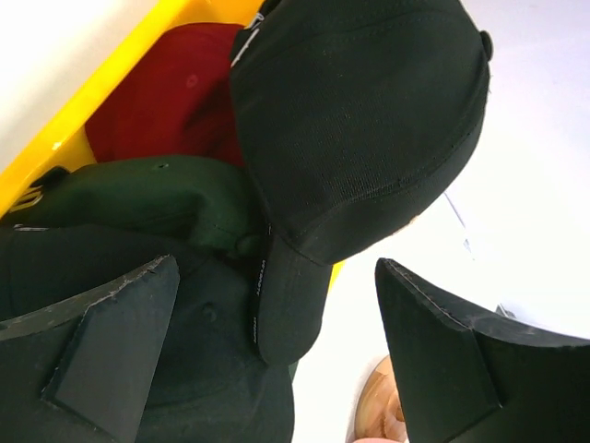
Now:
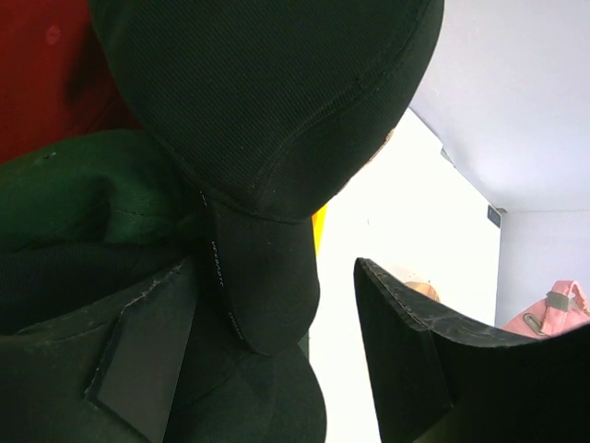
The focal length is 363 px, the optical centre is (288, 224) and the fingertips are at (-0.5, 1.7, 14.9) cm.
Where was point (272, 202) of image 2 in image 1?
[312, 245]
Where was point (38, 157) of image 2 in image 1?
[155, 164]
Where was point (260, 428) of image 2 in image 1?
[241, 426]
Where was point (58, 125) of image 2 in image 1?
[172, 142]
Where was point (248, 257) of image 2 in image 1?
[282, 280]
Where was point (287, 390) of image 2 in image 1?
[268, 402]
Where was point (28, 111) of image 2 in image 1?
[154, 126]
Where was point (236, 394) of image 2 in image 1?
[238, 393]
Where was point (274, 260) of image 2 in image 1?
[298, 288]
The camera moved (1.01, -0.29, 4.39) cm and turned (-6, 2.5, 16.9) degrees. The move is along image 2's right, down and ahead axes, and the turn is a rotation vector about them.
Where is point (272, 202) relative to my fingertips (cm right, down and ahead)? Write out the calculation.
Same point in image 1: (312, 245)
Lens distortion: small
Corrected for the turn = (312, 245) rotated by (6, -2.5, -16.9) degrees = (296, 202)
Parallax in x = 296 − 272 = 24 px
Pixels from centre = 296 − 288 = 8 px
Depth = (focal length × move right − pixels from centre × move ahead) / parallax = (363 × 1.01 − 8 × 4.39) / 24 = (366.63 − 35.12) / 24 = 331.51 / 24 = 13.8 cm
Right of the camera = (x − centre x) × depth / focal length = (272 − 288) × 13.8 / 363 = -0.6 cm
Down from the camera = (y − centre y) × depth / focal length = (202 − 224) × 13.8 / 363 = -0.8 cm
From the fingertips = (right, down, depth) − fingertips = (-0.6, -0.8, 13.8) − (-0.5, 1.7, 14.9) = (-0.1, -2.5, -1.1) cm
Between the fingers? no
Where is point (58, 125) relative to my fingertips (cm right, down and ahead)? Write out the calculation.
Same point in image 1: (172, 142)
Lens distortion: small
Corrected for the turn = (172, 142) rotated by (6, -2.5, -16.9) degrees = (126, 142)
Parallax in x = 126 − 58 = 68 px
Pixels from centre = 126 − 288 = -162 px
Depth = (focal length × move right − pixels from centre × move ahead) / parallax = (363 × 1.01 − (-162) × 4.39) / 68 = (366.63 − (-711.18)) / 68 = 1077.81 / 68 = 15.9 cm
Right of the camera = (x − centre x) × depth / focal length = (58 − 288) × 15.9 / 363 = -10.1 cm
Down from the camera = (y − centre y) × depth / focal length = (125 − 224) × 15.9 / 363 = -4.3 cm
From the fingertips = (right, down, depth) − fingertips = (-10.1, -4.3, 15.9) − (-0.5, 1.7, 14.9) = (-9.6, -6.0, 1.0) cm
Between the fingers? no
